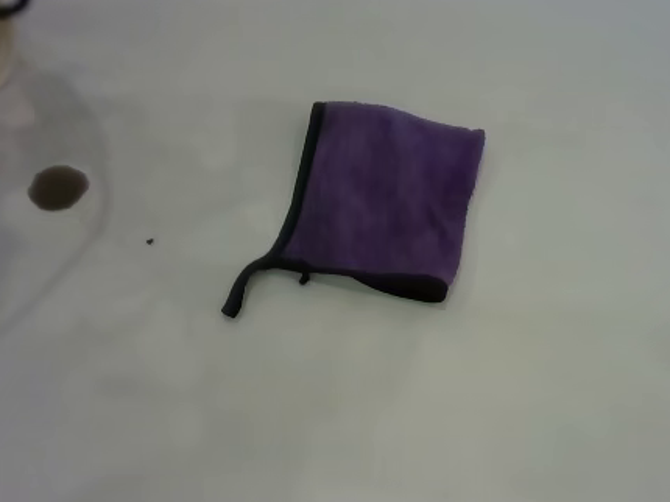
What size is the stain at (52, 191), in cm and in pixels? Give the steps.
Actual size ~ 3.3 cm
Endpoints: (38, 206), (76, 169)
Size in the image = sqrt((76 - 38)**2 + (206 - 169)**2) = 53 px
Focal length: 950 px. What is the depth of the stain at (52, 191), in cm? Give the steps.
Depth = focal length * actual size / size in the image = 950 * 3.3 / 53 = 59.2 cm
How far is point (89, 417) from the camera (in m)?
0.51
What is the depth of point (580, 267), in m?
0.57
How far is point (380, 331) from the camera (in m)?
0.54
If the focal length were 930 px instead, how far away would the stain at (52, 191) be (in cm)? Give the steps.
Depth = focal length * actual size / size in the image = 930 * 3.3 / 53 = 57.9 cm
